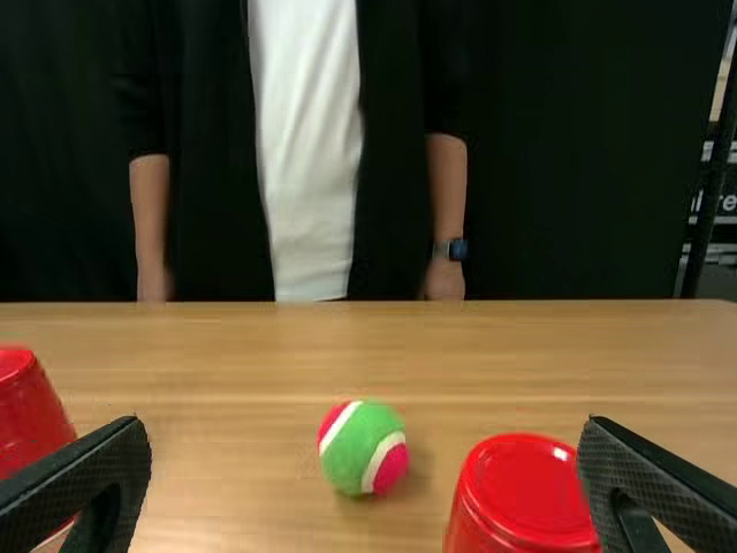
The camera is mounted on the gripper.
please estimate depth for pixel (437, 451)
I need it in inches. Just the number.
14.3
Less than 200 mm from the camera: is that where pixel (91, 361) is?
No.
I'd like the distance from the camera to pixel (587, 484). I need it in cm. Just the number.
9.1
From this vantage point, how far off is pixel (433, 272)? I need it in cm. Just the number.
71.6
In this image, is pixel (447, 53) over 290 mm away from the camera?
Yes.
